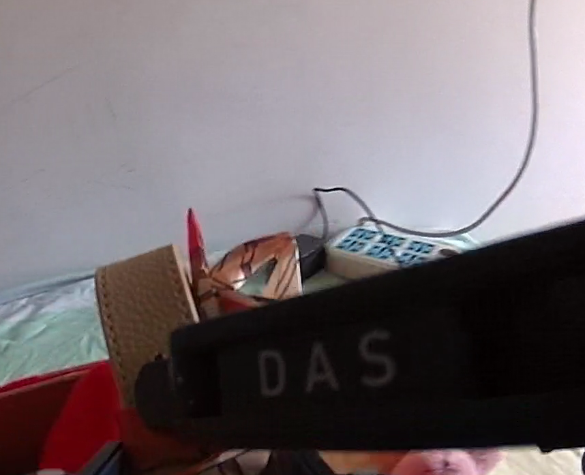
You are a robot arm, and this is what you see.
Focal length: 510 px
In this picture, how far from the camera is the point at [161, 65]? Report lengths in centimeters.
55.8 centimeters.
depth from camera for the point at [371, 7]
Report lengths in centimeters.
60.2 centimeters.
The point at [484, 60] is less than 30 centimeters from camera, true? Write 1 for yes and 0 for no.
0
